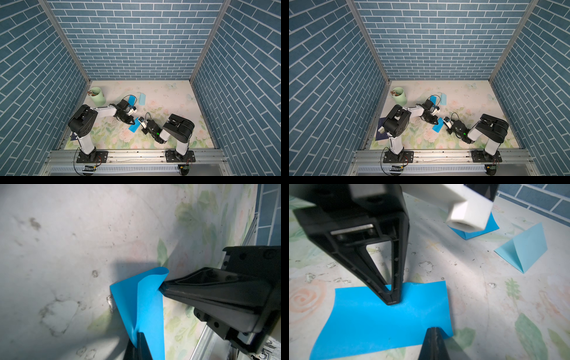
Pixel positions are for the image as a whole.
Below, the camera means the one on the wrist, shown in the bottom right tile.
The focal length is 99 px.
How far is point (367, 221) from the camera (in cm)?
6.6
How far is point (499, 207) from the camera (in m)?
0.330
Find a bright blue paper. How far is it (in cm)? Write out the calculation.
Location: (380, 321)
Endpoints: (325, 325), (449, 307)
Span in the image = √((449 - 325)² + (325 - 307)²) = 125 px
True span ≈ 12.4 cm
Distance = focal length · true span / span in the image = 99 · 12.4 / 125 = 9.8 cm
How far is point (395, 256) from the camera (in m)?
0.087
